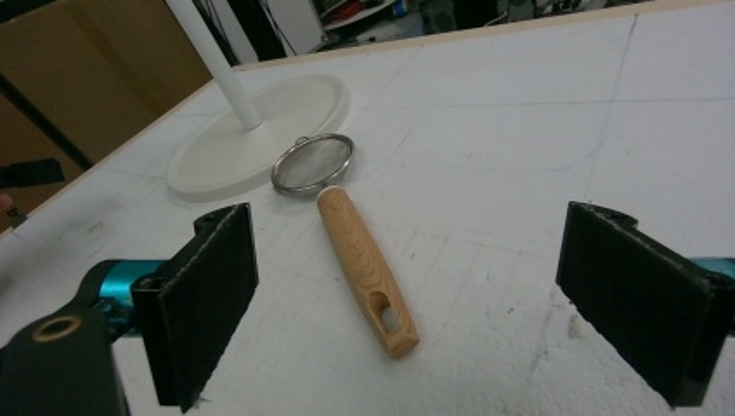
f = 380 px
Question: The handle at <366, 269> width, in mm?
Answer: 20

